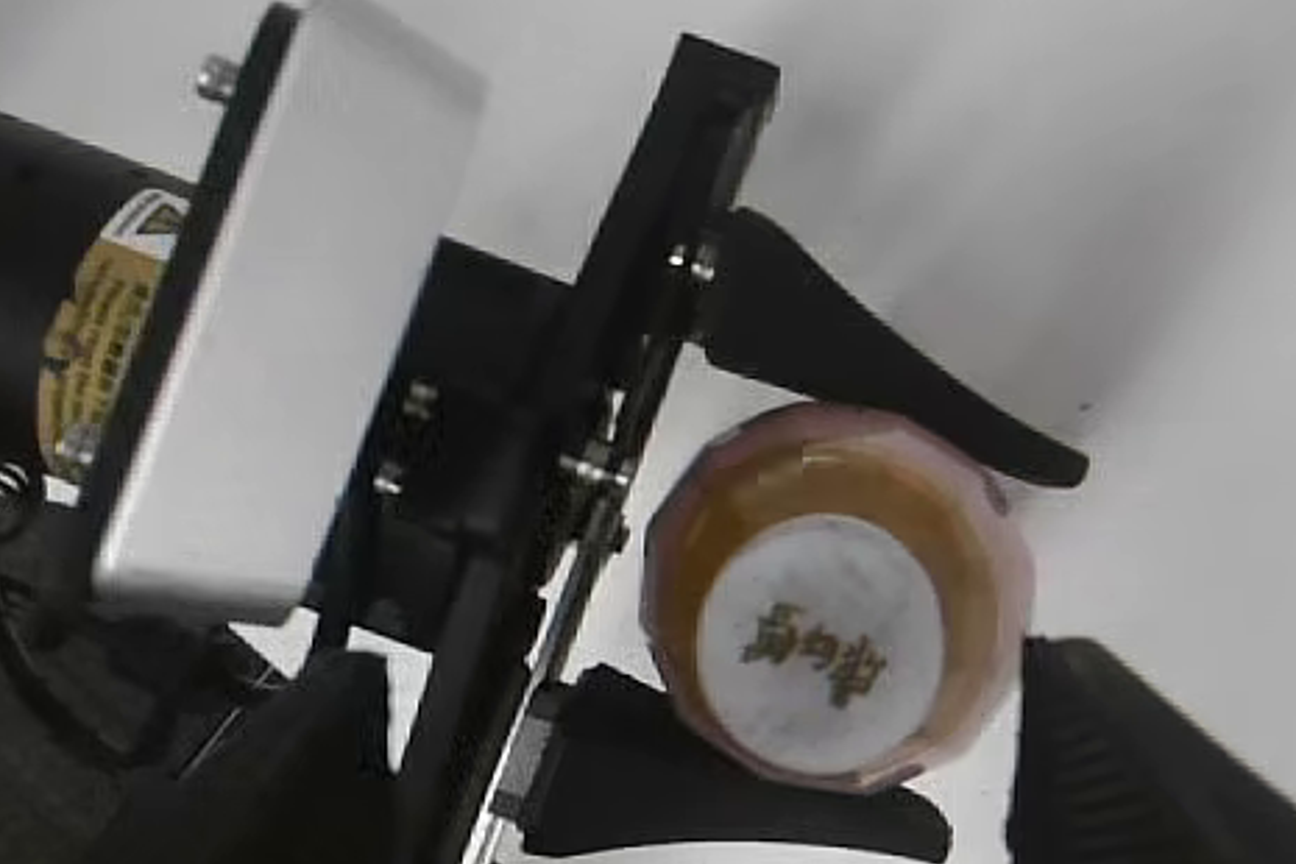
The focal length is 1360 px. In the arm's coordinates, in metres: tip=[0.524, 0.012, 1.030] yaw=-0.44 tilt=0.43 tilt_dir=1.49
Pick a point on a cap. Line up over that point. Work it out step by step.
Cap: pixel (823, 631)
Where the gripper would land: (753, 669)
Offset right in the image ≈ 0.009 m
Offset up in the image ≈ 0.005 m
Image right, in the arm's axes = (cos(yaw), sin(yaw)) = (cos(-0.44), sin(-0.44)) = (0.905, -0.426)
Image up, in the arm's axes = (-sin(yaw), cos(yaw)) = (0.426, 0.905)
Move = offset right × image right + offset up × image up = 0.009 × (0.905, -0.426) + 0.005 × (0.426, 0.905) = (0.010, 0.001) m
Target = tip + move = (0.524, 0.012) + (0.010, 0.001) = (0.534, 0.013) m
Distance to move = √(0.010² + 0.001²) = 0.010 m
Already lined up (within 0.02 m)? 0.010 < 0.02, so yes
